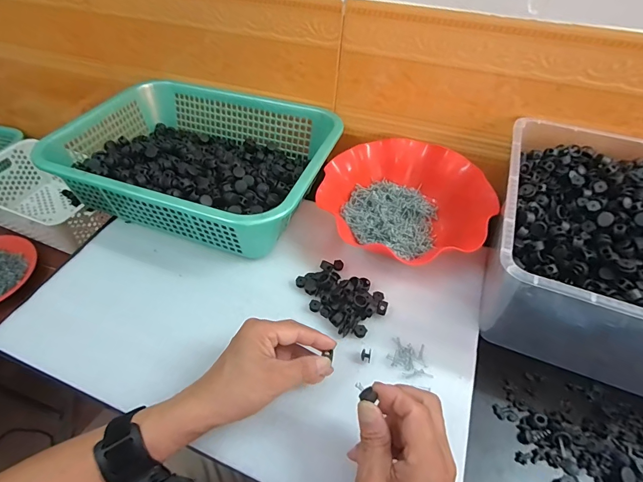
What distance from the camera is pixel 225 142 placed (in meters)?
0.674

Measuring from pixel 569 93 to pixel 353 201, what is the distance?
11.90 inches

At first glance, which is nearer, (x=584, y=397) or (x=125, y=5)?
(x=584, y=397)

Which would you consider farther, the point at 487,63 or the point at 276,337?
the point at 487,63

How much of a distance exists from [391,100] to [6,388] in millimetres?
1414

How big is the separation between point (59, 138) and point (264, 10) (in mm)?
358

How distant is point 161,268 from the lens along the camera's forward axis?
49.0 centimetres

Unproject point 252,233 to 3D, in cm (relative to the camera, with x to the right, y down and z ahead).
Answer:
(-8.9, -0.9, 47.0)

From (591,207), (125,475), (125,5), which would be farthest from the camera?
(125,5)

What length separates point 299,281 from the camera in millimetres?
482

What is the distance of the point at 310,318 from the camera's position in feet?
1.487

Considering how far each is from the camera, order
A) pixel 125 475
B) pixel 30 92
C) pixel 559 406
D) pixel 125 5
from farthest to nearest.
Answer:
pixel 30 92
pixel 125 5
pixel 559 406
pixel 125 475

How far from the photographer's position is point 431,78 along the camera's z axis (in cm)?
54.9

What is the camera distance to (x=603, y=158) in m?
0.497

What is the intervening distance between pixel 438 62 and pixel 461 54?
0.030 meters

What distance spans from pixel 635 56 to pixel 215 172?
1.696ft

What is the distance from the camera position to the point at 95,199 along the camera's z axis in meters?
0.528

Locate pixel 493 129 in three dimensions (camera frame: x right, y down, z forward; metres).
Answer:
(0.246, -0.162, 0.576)

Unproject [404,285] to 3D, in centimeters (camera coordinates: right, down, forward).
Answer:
(10.5, 5.8, 49.7)

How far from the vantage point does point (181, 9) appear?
0.589 metres

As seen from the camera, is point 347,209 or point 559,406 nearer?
point 559,406

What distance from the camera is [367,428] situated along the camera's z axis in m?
0.301

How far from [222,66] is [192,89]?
7.9 centimetres
